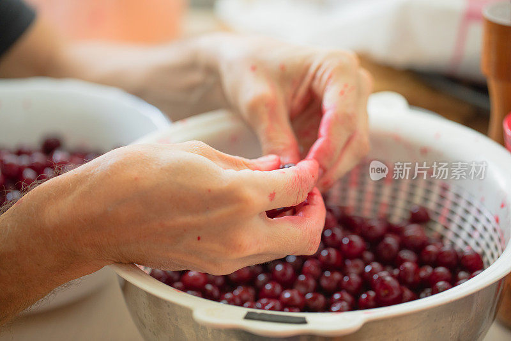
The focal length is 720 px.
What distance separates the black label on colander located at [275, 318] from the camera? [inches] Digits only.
15.6
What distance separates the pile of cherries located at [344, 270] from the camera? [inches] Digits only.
21.7
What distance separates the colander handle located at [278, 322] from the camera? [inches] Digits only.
15.5
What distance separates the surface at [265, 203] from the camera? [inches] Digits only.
16.9
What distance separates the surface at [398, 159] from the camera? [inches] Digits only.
23.9
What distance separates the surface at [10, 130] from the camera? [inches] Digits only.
30.3
